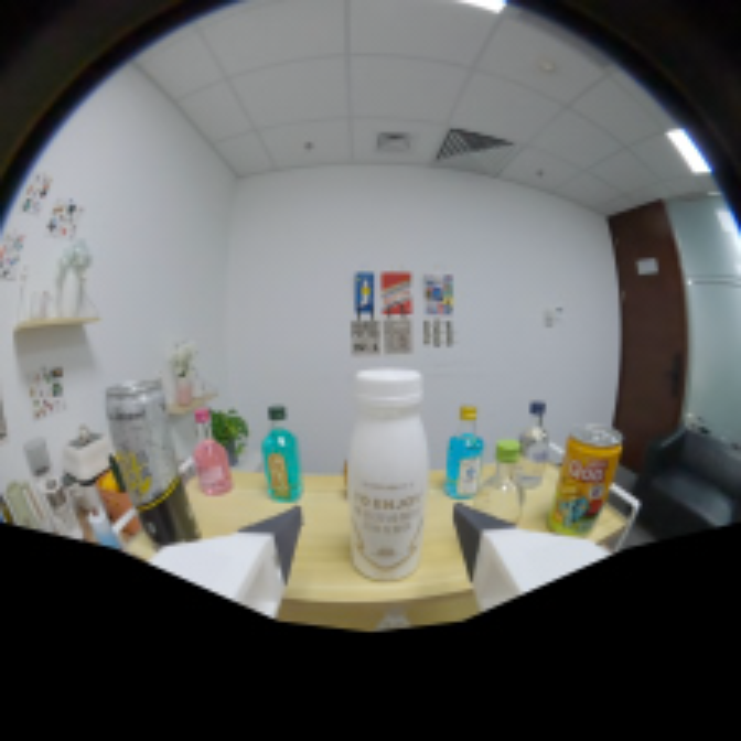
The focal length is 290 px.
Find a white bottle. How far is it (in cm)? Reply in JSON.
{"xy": [388, 464], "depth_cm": 15.6}
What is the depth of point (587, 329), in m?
2.023
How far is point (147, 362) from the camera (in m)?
1.040
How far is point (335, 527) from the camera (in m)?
0.235
